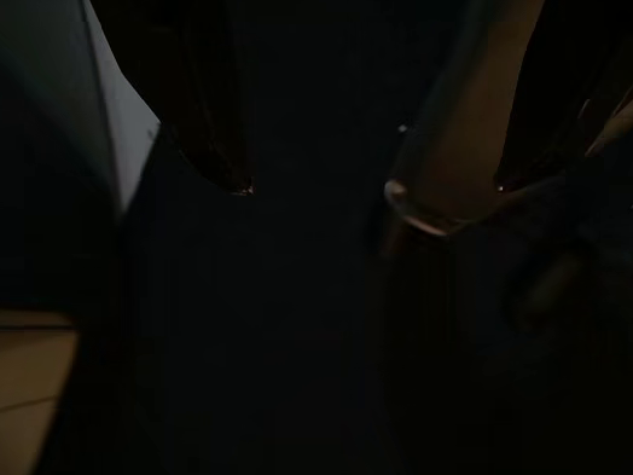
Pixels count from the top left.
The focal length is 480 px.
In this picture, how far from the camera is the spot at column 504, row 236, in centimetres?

59.7

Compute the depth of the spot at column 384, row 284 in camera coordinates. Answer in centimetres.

60.9

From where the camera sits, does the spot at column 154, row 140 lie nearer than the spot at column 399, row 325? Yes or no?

no

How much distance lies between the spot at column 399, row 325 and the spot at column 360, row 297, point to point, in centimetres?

5.9

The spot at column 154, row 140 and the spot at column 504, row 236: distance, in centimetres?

49.7

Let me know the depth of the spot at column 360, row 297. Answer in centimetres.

60.9

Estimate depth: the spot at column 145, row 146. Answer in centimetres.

69.2

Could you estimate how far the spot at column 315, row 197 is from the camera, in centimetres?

64.3

